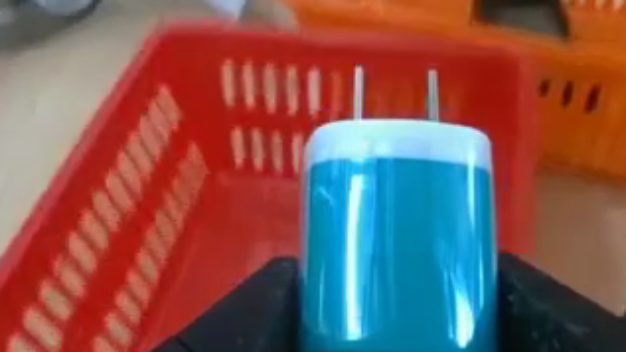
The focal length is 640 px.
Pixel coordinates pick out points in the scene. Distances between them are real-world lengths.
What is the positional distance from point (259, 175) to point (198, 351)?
151mm

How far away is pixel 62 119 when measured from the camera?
26.1cm

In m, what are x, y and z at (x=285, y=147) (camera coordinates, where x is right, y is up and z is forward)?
(-0.009, 0.009, 0.211)

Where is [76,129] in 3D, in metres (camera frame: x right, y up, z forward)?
(-0.093, 0.018, 0.256)

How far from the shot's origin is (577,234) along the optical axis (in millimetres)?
199

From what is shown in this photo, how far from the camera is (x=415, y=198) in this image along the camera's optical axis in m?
0.088

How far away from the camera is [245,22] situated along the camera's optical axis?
289 millimetres

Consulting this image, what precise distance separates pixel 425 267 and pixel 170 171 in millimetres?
137

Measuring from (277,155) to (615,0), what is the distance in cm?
15.6

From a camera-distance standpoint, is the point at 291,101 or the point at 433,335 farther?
the point at 291,101

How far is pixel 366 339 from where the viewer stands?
0.271ft

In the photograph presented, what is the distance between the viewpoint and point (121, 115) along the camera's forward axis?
18.6 centimetres

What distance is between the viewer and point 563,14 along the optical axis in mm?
247

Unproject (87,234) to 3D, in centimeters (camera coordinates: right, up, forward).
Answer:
(-6.0, -1.6, 17.3)

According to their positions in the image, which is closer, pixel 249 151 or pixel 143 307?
pixel 143 307

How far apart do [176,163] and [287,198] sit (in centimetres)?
3.8

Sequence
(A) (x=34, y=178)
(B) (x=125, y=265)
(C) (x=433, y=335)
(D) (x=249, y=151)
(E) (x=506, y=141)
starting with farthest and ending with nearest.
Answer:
(A) (x=34, y=178), (D) (x=249, y=151), (B) (x=125, y=265), (E) (x=506, y=141), (C) (x=433, y=335)

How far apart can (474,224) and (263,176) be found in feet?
0.448

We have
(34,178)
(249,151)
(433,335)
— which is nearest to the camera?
(433,335)

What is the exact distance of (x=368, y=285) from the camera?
85 mm

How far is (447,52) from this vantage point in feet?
0.577

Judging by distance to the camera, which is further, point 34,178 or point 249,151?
point 34,178
